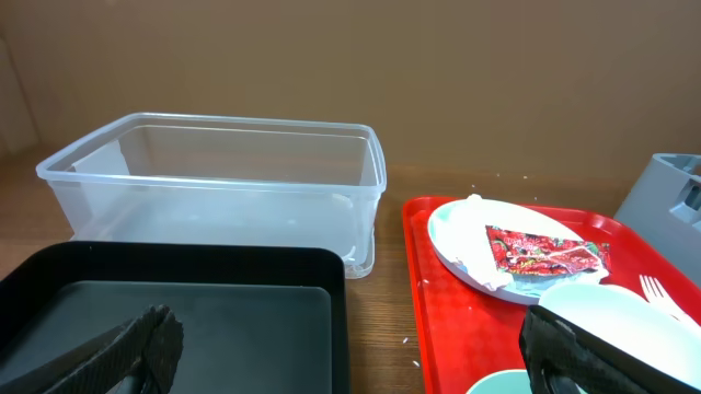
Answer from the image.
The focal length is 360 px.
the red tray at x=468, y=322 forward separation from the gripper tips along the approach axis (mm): 167
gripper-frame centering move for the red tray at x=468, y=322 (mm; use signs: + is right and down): 106, 169
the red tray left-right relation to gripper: right
